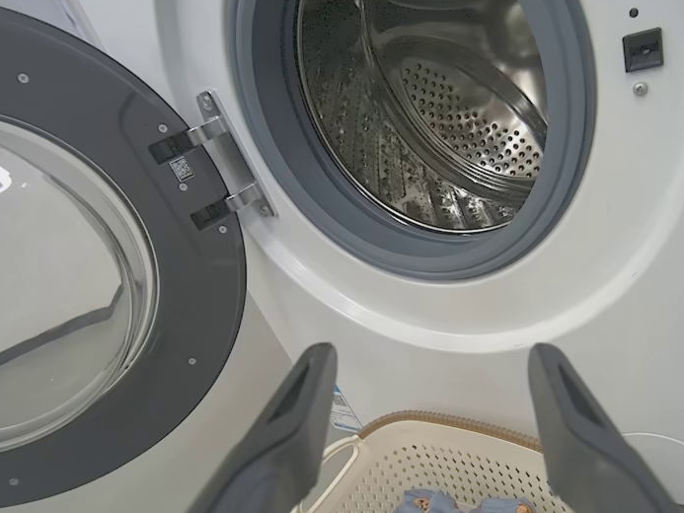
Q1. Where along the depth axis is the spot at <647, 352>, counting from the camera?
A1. 330 millimetres.

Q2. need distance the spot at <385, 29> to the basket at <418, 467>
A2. 544 millimetres.

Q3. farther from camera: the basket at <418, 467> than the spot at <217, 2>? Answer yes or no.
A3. Yes.

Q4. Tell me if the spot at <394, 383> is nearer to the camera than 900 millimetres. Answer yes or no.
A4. Yes.

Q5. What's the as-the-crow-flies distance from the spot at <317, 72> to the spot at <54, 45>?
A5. 226 millimetres.

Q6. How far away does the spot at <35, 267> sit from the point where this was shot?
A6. 423 millimetres.

